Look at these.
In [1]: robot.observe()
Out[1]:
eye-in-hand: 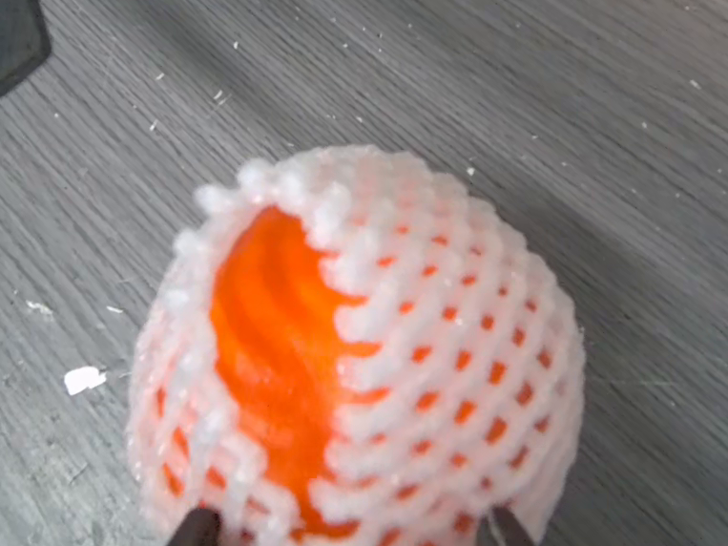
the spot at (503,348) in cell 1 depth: 95 millimeters
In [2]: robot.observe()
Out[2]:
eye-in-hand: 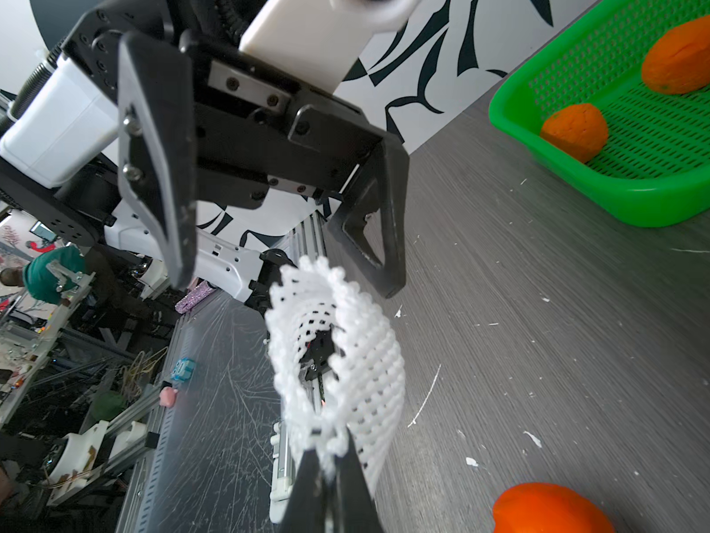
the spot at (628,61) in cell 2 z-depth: 407 millimeters
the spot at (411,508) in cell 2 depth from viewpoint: 312 millimeters
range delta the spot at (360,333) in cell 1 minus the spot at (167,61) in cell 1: -112 millimeters
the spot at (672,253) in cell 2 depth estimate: 303 millimeters
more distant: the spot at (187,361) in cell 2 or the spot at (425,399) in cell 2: the spot at (187,361) in cell 2
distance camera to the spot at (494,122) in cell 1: 182 millimeters
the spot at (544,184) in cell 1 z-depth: 176 millimeters
